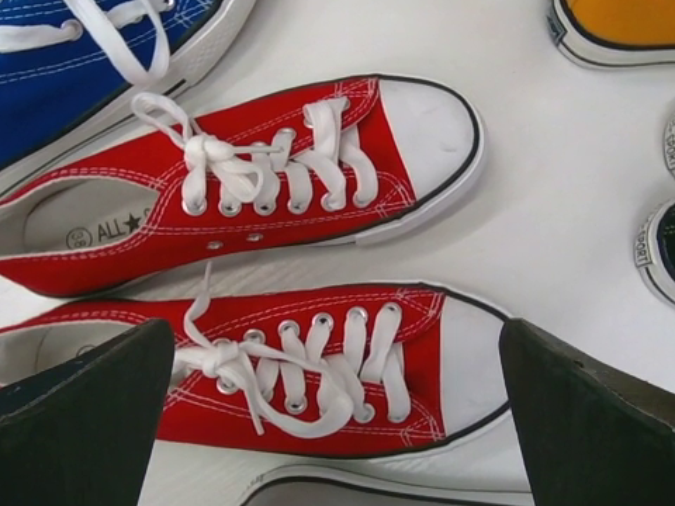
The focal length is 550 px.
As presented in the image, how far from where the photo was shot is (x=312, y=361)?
0.239m

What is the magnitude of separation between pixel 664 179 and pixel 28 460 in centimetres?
34.3

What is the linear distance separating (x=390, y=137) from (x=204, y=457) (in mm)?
191

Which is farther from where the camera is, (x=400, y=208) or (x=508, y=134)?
(x=508, y=134)

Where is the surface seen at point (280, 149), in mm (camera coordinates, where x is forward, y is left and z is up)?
(257, 26, 48)

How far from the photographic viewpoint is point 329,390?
23.9 centimetres

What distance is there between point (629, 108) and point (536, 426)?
0.886 ft

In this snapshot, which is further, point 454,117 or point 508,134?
point 508,134

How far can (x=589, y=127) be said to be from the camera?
321mm

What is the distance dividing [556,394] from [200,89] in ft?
0.887

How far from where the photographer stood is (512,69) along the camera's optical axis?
32.5 centimetres

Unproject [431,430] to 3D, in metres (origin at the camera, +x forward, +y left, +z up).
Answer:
(0.255, -0.044, -0.083)

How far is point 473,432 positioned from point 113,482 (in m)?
0.187

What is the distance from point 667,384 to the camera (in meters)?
0.299

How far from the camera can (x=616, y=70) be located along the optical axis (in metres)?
0.327

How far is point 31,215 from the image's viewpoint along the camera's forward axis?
282mm

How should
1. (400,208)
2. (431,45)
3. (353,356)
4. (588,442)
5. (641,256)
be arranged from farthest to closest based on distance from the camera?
(431,45)
(641,256)
(400,208)
(353,356)
(588,442)

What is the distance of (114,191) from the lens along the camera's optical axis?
0.921 ft

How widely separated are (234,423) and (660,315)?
240mm

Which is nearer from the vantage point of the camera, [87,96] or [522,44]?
[87,96]

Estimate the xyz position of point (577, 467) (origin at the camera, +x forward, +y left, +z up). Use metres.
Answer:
(0.101, -0.045, -0.040)

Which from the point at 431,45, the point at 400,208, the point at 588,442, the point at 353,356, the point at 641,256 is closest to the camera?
the point at 588,442

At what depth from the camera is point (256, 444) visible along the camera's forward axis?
0.821 feet
